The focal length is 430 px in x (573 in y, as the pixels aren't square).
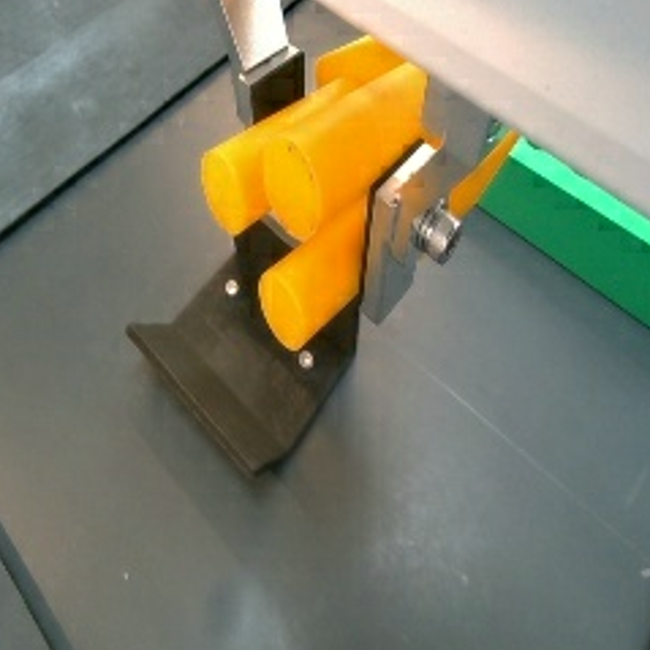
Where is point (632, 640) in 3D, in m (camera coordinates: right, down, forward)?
(0.169, 0.131, 0.242)

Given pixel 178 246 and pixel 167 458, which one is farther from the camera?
pixel 178 246

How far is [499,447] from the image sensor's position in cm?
28.7

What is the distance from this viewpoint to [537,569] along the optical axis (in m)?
0.256

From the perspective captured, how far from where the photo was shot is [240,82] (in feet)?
0.467

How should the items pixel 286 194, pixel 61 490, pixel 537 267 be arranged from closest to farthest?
pixel 286 194, pixel 61 490, pixel 537 267

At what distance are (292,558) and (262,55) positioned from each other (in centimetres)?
20.9

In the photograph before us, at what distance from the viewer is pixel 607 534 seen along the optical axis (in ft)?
0.869

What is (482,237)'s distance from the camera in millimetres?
364

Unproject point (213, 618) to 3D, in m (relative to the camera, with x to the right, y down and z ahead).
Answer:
(-0.064, 0.127, 0.242)

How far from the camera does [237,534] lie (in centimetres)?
26.1

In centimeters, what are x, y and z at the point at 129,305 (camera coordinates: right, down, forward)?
(-15.6, -1.1, 33.2)

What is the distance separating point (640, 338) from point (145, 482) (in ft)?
1.191

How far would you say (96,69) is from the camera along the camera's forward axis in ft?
1.290

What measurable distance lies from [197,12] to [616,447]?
1.587 ft

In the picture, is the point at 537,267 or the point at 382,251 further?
the point at 537,267

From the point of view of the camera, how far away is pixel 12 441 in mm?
284

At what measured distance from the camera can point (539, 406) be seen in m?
0.300

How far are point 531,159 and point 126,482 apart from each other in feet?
1.130

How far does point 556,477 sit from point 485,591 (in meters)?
0.076

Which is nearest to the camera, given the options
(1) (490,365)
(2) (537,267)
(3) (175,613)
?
(3) (175,613)

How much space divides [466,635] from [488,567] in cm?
3.2

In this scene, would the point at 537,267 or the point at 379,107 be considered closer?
the point at 379,107
